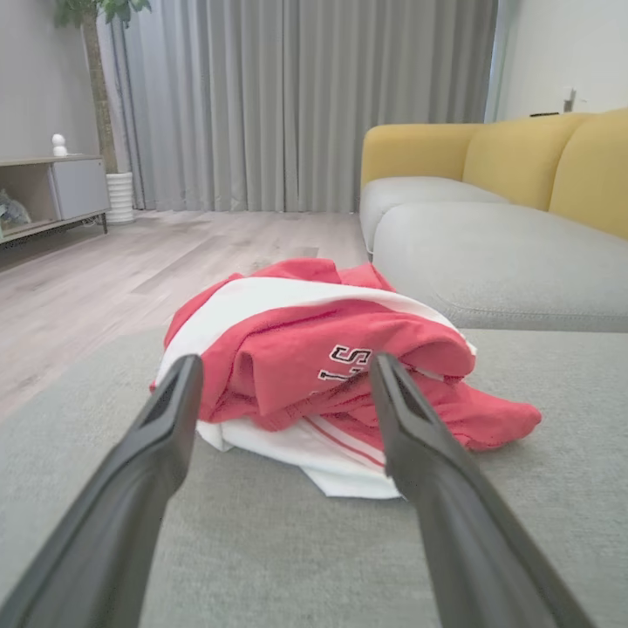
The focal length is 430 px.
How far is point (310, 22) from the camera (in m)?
3.12
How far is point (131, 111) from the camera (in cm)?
351.0
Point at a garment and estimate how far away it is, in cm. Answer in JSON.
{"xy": [286, 328], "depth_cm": 22.3}
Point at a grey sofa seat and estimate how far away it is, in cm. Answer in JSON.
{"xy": [515, 269], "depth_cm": 72.1}
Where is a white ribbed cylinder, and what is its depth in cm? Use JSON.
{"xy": [119, 181], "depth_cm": 300.4}
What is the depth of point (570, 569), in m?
0.20
